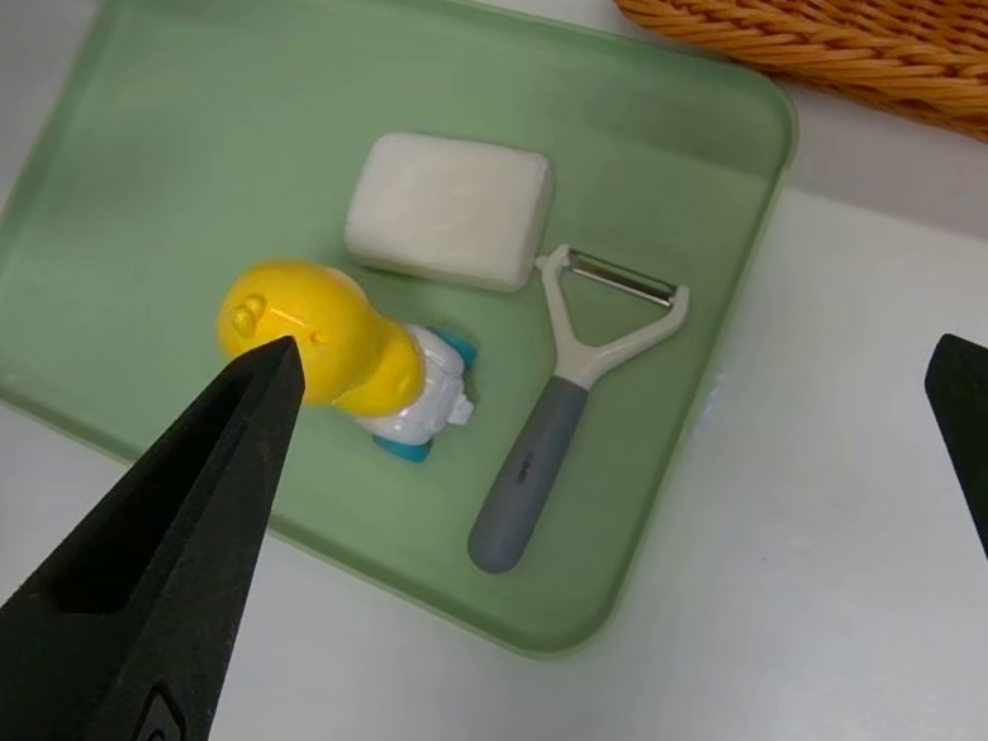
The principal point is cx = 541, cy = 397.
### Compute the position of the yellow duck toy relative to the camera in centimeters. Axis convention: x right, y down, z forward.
(-6.0, -1.1, 31.7)

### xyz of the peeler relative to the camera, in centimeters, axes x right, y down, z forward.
(-1.3, 4.7, 33.4)

